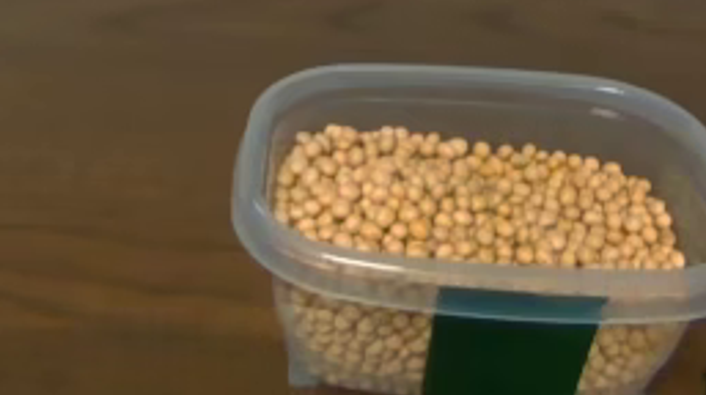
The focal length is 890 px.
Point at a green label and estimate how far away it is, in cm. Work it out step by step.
Location: (504, 360)
Endpoints: (432, 338), (583, 366)
Size in the image = √((583 − 432)² + (366 − 338)²) = 154 px
Physical size ≈ 4.6 cm
Distance from the camera = focal length × physical size ÷ size in the image = 890 × 4.6 ÷ 154 = 26.6 cm
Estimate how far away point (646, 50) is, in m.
0.49
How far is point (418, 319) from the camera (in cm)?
26.4
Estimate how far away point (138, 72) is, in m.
0.49
